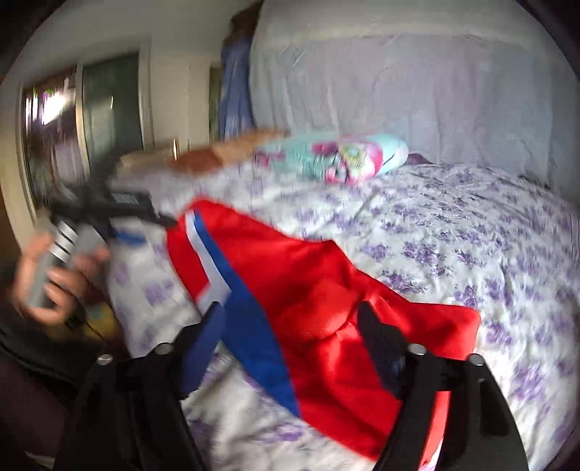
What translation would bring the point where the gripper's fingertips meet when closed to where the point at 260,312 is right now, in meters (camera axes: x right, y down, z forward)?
(-0.033, 0.032, 0.097)

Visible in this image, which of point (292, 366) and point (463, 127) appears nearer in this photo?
point (292, 366)

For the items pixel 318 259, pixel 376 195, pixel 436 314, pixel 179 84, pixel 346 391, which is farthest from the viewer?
pixel 179 84

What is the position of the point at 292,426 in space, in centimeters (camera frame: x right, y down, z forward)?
(0.1, 13.3, 12.6)

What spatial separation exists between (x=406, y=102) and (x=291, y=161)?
1.750 ft

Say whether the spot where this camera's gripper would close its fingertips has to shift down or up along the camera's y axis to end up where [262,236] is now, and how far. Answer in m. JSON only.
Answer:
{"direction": "up", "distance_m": 0.052}

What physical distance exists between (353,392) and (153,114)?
190.7cm

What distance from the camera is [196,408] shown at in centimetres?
13.7

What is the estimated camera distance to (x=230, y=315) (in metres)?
0.221

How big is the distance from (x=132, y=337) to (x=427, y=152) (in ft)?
3.285

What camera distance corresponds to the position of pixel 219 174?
2.291ft

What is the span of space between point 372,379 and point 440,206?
1.702ft

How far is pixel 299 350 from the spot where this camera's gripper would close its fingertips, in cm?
7.3

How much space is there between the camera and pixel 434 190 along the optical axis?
0.573 metres

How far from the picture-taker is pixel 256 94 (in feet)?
3.504

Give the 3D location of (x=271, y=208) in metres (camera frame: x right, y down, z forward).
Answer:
(-0.039, -0.079, 0.449)

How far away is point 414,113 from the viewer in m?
0.653

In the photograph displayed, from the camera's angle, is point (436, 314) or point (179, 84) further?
point (179, 84)

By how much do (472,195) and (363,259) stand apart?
52.3 centimetres

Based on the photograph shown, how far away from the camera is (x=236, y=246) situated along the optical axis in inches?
12.17

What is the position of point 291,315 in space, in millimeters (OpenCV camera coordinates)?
(0, 59, 189)

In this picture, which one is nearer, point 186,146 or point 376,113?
point 376,113

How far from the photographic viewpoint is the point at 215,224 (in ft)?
1.128

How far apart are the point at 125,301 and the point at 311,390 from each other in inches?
10.14

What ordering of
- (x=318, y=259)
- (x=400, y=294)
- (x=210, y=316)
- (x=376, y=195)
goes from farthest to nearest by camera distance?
(x=376, y=195) > (x=318, y=259) > (x=400, y=294) > (x=210, y=316)

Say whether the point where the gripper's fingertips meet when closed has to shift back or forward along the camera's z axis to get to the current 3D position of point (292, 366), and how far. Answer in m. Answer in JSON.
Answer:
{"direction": "forward", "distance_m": 0.044}

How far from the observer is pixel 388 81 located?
2.127ft
